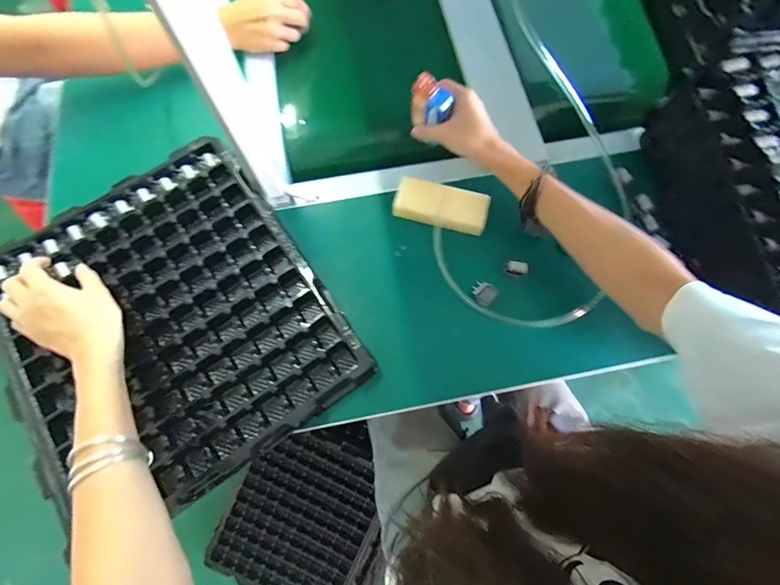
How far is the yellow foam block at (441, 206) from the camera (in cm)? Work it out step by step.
Edges: (395, 194), (487, 217)
Physical span: about 12.7 cm
Apparent span = sqrt((487 - 395)^2 + (217 - 194)^2) = 95 px
Focal length: about 380 px
Distance from the camera = focal length * physical span / apparent span = 380 * 12.7 / 95 = 50.8 cm
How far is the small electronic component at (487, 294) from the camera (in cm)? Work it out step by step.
Edges: (476, 284), (494, 301)
Physical span: about 3.1 cm
Apparent span = sqrt((494 - 476)^2 + (301 - 284)^2) = 25 px
Distance from the camera = focal length * physical span / apparent span = 380 * 3.1 / 25 = 47.1 cm
